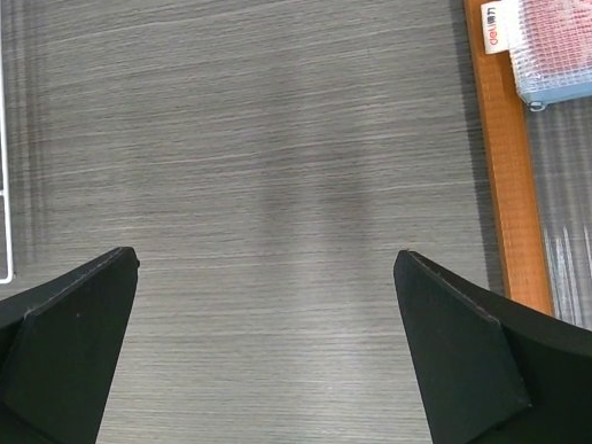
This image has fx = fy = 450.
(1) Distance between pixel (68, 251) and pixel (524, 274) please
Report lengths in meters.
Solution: about 0.296 metres
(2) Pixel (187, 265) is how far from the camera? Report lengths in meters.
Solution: about 0.302 metres
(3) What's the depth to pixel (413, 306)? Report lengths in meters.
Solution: about 0.134 metres
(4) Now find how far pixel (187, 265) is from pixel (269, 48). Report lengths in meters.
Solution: about 0.154 metres
